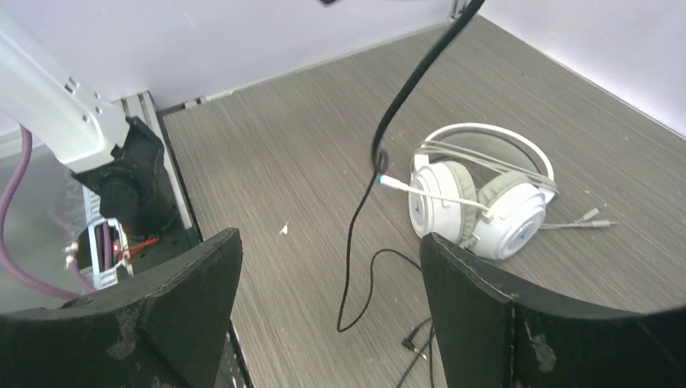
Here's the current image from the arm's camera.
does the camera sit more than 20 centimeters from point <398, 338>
Yes.

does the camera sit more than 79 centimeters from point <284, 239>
No.

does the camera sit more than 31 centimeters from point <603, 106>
Yes.

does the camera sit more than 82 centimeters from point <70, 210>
No.

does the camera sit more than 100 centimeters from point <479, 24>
No.

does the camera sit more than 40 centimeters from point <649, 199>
Yes.

